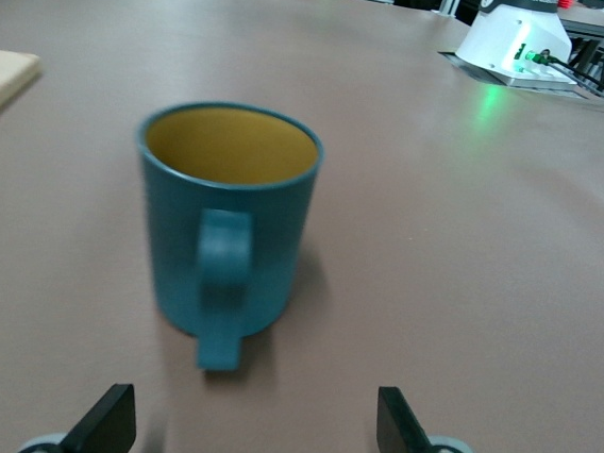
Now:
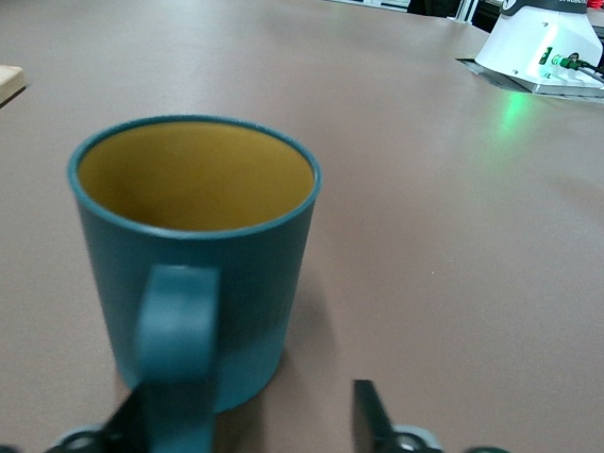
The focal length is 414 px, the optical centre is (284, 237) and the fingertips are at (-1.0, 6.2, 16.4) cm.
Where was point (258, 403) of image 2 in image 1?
[268, 333]
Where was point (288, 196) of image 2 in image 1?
[296, 164]
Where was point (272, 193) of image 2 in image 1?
[284, 161]
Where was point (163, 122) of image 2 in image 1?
[199, 104]
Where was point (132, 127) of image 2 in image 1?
[179, 109]
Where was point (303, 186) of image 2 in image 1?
[308, 158]
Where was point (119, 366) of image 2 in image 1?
[160, 303]
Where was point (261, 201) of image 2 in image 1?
[275, 167]
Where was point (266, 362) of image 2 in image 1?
[277, 297]
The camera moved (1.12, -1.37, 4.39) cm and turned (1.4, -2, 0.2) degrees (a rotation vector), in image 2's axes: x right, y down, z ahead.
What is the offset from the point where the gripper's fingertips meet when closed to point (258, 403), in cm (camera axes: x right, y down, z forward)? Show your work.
Same point in image 1: (268, 333)
Lens distortion: small
Without the rotation = (268, 333) rotated by (-1.4, 2, -0.2) degrees = (283, 344)
Parallax in y = 344 - 403 = -59 px
Pixels from centre = 344 - 237 = 107 px
Depth = (focal length · move down - pixels from centre · move ahead) / parallax = (414 · (-1.37) - 107 · 4.39) / (-59) = (-567.18 - 469.73) / (-59) = -1036.91 / (-59) = 17.6 cm
Right of the camera = (x - centre x) · depth / focal length = (258 - 284) · 17.6 / 414 = -1.1 cm
Down from the camera = (y - centre y) · depth / focal length = (403 - 237) · 17.6 / 414 = 7.1 cm
From the fingertips = (right, down, depth) - fingertips = (-1.1, 7.1, 17.6) - (-1.0, 6.2, 16.4) = (-0.1, 0.9, 1.2) cm
Would the fingertips close on that exact spot? maybe
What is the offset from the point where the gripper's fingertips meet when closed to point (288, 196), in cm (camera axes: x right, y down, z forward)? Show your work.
Same point in image 1: (296, 164)
Lens distortion: small
Without the rotation = (296, 164) rotated by (-1.4, 2, -0.2) degrees = (310, 174)
Parallax in x = 310 - 288 = 22 px
Pixels from centre = 310 - 284 = 26 px
Depth = (focal length · move right - pixels from centre · move ahead) / parallax = (414 · 1.12 - 26 · 4.39) / 22 = (463.68 - 114.14) / 22 = 349.54 / 22 = 15.9 cm
Right of the camera = (x - centre x) · depth / focal length = (288 - 284) · 15.9 / 414 = 0.2 cm
Down from the camera = (y - centre y) · depth / focal length = (196 - 237) · 15.9 / 414 = -1.6 cm
From the fingertips = (right, down, depth) - fingertips = (0.2, -1.6, 15.9) - (-1.0, 6.2, 16.4) = (1.2, -7.8, -0.5) cm
Would the fingertips close on that exact spot? no
